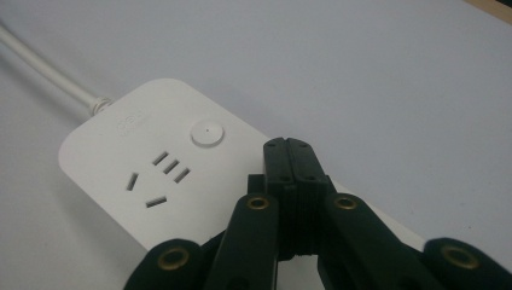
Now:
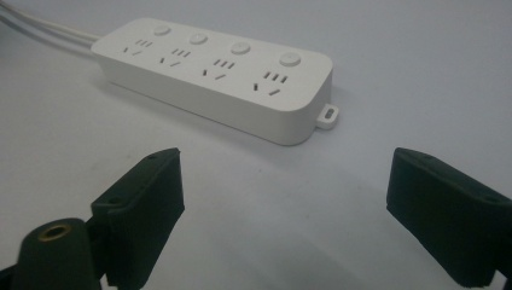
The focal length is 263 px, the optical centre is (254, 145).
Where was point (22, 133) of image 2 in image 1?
out of view
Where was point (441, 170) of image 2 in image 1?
on the gripper
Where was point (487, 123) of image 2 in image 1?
out of view
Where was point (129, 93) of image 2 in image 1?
[128, 245]
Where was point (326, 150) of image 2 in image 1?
out of view
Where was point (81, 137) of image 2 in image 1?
out of view
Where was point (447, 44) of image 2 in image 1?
out of view
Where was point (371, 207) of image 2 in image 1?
out of view
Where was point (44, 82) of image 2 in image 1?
out of view
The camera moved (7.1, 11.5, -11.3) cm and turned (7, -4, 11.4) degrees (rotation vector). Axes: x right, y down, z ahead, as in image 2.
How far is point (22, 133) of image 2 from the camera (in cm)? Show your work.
Match in image 1: out of view, so can't triangulate
Depth: about 20.7 cm
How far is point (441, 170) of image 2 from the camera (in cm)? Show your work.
Match in image 1: it moves with the camera, so can't triangulate
Depth: about 7.6 cm
